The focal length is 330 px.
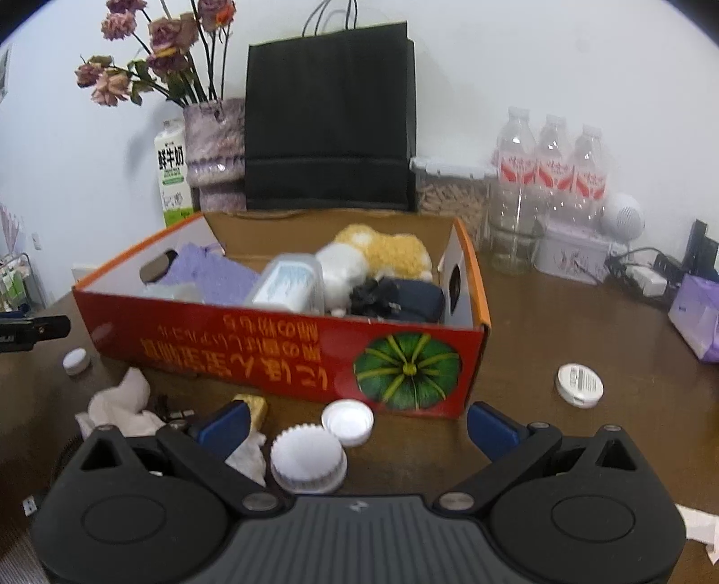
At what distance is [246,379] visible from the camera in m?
0.214

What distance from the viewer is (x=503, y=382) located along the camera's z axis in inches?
9.08

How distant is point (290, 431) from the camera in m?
0.174

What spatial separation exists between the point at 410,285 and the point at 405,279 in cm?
1.5

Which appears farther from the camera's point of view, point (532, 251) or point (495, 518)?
point (532, 251)

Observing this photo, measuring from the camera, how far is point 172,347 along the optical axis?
0.698 ft

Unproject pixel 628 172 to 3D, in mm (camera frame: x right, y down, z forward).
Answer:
(460, -262, 388)

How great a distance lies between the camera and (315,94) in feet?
1.266

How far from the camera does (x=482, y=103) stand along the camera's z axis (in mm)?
418

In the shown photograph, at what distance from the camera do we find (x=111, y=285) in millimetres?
254

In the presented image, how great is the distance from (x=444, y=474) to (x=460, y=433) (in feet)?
0.108

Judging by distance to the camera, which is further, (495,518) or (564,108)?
(564,108)

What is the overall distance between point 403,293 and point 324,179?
266 millimetres

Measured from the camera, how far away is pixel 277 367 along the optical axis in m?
0.200

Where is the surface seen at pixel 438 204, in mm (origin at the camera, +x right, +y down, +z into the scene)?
(107, -164, 426)

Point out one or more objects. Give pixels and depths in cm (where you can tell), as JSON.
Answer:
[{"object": "clear container", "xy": [290, 281]}, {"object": "red cardboard box", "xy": [287, 355], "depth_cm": 19.2}, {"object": "ribbed white lid", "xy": [308, 459], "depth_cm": 16.0}, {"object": "upturned cap", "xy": [347, 421], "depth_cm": 19.0}, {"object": "purple cloth", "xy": [215, 274], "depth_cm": 31.9}, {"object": "plush toy", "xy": [377, 252], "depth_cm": 31.8}]

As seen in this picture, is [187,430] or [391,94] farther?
[391,94]

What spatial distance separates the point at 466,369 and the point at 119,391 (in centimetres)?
19.6
